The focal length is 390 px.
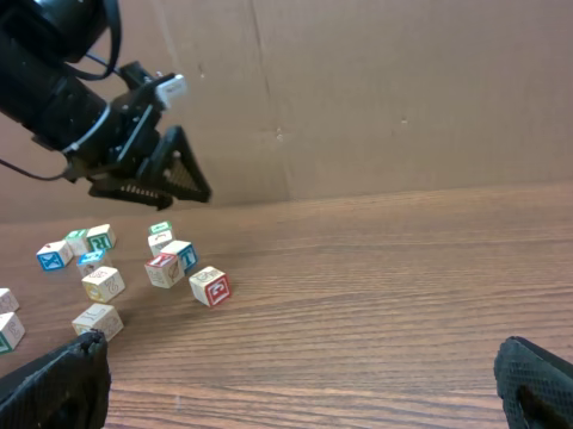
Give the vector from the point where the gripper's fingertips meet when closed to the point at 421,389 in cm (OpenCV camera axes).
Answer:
(9.5, 9.6, 18.8)

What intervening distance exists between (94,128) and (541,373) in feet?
1.120

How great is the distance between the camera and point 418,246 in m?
0.458

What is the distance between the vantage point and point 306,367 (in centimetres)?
32.5

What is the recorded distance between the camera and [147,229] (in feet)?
2.168

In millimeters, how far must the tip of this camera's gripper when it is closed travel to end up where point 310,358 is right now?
254

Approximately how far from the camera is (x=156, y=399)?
12.85 inches

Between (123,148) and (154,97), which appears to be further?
(154,97)

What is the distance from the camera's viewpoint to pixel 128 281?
0.514 meters

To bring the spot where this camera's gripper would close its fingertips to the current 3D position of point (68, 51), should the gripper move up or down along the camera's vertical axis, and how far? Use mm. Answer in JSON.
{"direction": "up", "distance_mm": 162}

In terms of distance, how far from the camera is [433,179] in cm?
58.7

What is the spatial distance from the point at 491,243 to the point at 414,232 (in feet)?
0.298

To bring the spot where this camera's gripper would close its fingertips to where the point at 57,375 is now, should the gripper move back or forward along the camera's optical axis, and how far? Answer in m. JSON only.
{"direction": "back", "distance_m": 0.018}

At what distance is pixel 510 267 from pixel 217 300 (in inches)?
12.31

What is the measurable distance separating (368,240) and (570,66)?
1.150 ft

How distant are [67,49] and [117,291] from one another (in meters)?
0.289

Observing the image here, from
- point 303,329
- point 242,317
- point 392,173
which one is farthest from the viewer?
point 392,173

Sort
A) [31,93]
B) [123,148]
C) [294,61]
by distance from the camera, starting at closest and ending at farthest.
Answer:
[31,93], [123,148], [294,61]

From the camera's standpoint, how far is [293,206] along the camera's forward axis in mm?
632

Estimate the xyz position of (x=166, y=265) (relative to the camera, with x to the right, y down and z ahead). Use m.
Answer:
(-0.144, 0.061, 0.477)

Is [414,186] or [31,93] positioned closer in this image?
[31,93]

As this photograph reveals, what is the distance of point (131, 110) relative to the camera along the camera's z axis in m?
0.356

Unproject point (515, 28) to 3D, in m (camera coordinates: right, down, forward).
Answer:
(0.294, -0.240, 0.474)

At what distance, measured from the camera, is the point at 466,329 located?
1.067 ft

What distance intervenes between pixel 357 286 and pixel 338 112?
28.3 centimetres

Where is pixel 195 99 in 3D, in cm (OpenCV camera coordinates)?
(-14.2, -18.1, 61.6)

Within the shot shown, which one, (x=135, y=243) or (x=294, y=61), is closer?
(x=294, y=61)
